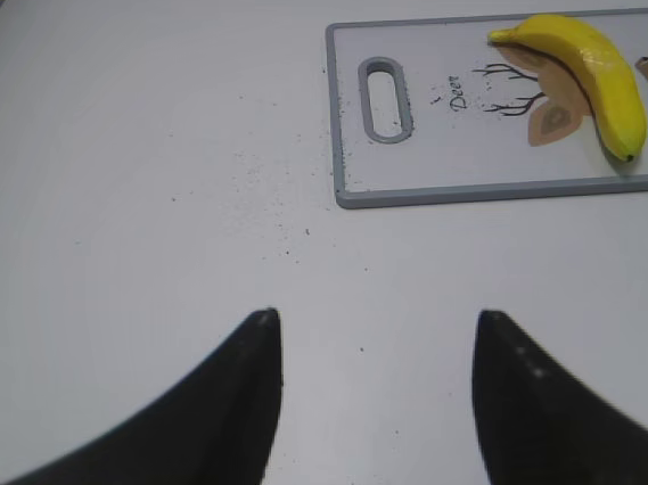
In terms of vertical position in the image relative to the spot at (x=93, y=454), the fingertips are further up.
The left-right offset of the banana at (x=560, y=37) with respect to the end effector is 0.163 m to the right.
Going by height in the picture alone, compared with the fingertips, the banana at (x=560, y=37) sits higher.
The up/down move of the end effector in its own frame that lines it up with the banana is 0.037 m up.
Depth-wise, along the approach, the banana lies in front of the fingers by 0.406 m.
